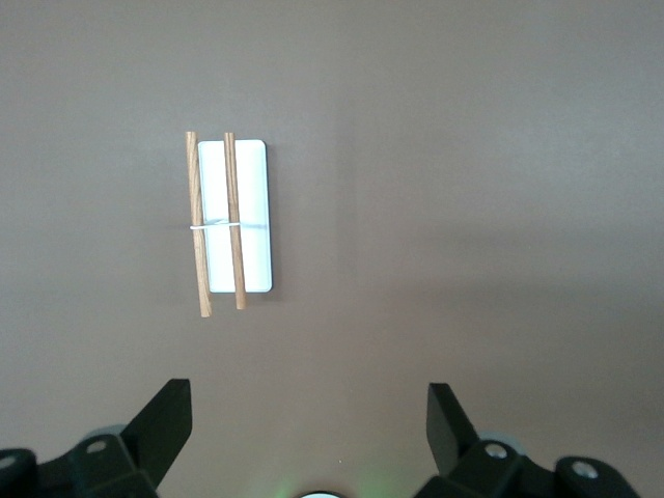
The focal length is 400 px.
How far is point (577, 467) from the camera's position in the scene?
3.81 inches

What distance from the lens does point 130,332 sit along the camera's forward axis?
2.249 feet

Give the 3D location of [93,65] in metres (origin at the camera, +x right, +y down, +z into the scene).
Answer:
(-0.372, -0.289, 0.614)

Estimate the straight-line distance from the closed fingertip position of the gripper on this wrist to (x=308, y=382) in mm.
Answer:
545

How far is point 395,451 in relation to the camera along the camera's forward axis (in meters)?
0.700

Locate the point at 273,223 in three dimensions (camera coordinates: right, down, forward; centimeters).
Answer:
(-9.9, -4.8, 64.2)

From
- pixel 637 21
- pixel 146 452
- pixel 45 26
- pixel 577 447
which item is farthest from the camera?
pixel 577 447

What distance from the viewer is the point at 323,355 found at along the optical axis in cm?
67.6

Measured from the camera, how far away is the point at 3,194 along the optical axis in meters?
0.654

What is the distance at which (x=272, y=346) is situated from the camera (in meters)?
0.677

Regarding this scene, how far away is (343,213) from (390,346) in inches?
9.17

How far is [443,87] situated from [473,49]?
68 mm

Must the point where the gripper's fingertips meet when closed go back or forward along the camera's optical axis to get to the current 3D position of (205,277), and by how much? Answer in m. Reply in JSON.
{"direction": "forward", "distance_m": 0.370}

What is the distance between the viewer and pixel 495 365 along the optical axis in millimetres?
663

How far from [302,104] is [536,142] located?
1.176 ft

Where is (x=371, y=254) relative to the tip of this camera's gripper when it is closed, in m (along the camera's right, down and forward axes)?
(0.069, -0.060, 0.479)

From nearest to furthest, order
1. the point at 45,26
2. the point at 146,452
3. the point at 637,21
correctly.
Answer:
the point at 146,452, the point at 637,21, the point at 45,26

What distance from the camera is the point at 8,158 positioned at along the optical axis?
2.112 ft

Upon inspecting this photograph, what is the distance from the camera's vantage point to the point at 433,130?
0.606 m

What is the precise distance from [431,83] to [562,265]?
34.9cm

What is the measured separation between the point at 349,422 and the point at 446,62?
0.601m

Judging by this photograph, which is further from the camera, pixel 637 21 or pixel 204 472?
pixel 204 472

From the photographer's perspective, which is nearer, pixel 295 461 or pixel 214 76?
pixel 214 76

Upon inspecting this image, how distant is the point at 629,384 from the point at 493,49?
0.578m

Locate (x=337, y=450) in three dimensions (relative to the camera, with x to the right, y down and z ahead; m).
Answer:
(0.004, 0.348, 0.705)

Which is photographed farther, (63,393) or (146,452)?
(63,393)

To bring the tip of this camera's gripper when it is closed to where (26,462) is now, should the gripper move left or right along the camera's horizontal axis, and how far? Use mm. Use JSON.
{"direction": "left", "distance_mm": 66}
